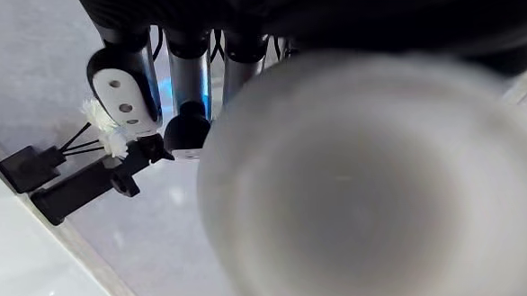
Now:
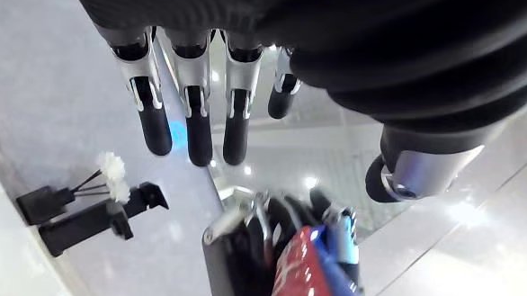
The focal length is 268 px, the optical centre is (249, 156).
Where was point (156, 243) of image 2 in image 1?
[164, 201]
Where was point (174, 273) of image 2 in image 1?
[188, 230]
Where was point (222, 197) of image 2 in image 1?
hidden
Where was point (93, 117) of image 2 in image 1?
[71, 64]
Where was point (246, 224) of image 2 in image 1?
moved
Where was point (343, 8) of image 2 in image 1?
on the gripper
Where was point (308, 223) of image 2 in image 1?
hidden
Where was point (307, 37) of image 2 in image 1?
on the gripper
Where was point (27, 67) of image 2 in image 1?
out of view
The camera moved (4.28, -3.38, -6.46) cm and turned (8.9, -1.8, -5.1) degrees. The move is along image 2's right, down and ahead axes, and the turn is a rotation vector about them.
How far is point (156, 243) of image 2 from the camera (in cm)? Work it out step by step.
Same point in image 1: (164, 201)
Lens distortion: small
Corrected for the turn = (164, 201) rotated by (-8.9, 1.8, 5.1) degrees = (165, 237)
Parallax in x = 165 - 156 = 9 px, too small to triangulate
Estimated depth ≈ 65.8 cm
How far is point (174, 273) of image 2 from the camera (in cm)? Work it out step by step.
Same point in image 1: (188, 230)
Lens distortion: small
Corrected for the turn = (188, 230) rotated by (-8.9, 1.8, 5.1) degrees = (185, 271)
Parallax in x = 185 - 174 = 11 px
Pixels from centre = 185 - 249 = -64 px
Depth = (focal length · move right - pixels from centre · move ahead) / parallax = (268 · 4.28 - (-64) · (-6.46)) / 11 = (1147.04 - 413.44) / 11 = 733.6 / 11 = 66.7 cm
